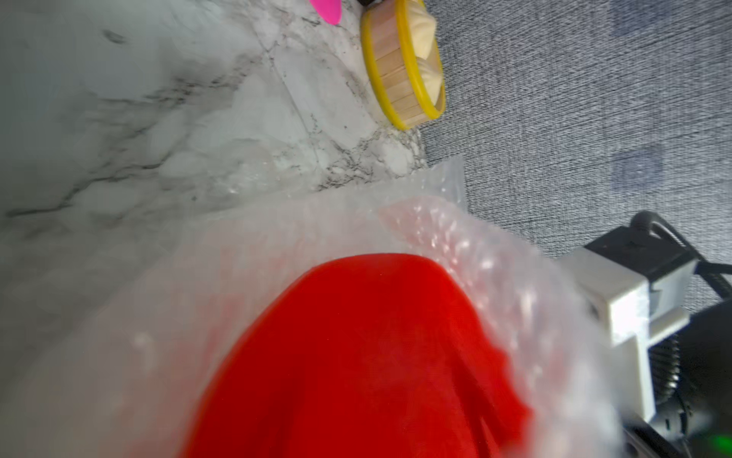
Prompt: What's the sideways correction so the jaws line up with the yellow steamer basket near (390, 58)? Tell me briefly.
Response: Something like 2.1 centimeters to the right.

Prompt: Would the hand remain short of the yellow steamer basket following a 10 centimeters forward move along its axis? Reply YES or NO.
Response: YES.

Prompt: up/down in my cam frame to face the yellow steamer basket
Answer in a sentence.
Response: It has to go up to point at the yellow steamer basket.

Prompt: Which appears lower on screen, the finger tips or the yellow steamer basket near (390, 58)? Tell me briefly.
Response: The finger tips are lower in the photo.

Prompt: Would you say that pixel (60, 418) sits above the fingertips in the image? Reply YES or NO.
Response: NO.

